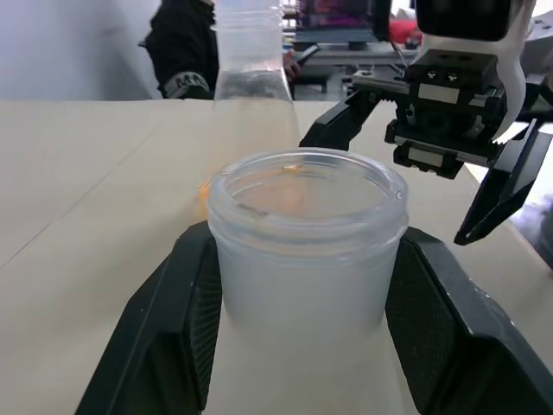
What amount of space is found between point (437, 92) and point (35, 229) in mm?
314

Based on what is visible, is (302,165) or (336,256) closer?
(336,256)

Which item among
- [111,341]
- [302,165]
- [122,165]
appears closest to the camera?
[111,341]

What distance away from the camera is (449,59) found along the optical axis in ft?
0.53

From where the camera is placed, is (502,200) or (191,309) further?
(502,200)

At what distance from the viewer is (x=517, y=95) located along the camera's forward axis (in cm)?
16.1

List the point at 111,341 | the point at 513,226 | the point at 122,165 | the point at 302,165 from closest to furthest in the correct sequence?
the point at 111,341, the point at 302,165, the point at 513,226, the point at 122,165

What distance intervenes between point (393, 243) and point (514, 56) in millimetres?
141

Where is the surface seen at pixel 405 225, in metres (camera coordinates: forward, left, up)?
(0.076, -0.029, -0.004)

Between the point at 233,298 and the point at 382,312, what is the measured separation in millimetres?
37

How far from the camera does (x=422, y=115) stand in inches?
6.84

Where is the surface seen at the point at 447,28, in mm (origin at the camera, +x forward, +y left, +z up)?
(155, -79, 83)

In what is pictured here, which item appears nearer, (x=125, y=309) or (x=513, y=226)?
(x=125, y=309)

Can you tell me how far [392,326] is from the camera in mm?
80

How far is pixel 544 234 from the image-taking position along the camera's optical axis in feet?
0.81

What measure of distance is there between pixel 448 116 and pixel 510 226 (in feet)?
0.45

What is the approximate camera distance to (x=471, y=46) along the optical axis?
0.526 feet

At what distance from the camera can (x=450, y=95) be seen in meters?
0.16

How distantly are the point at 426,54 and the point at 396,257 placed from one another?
0.444ft

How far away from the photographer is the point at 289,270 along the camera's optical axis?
0.226ft

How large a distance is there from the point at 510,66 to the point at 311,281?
0.16 m

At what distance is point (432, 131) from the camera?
17.6cm

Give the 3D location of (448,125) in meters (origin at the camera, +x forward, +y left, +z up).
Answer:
(0.168, -0.086, 0.041)
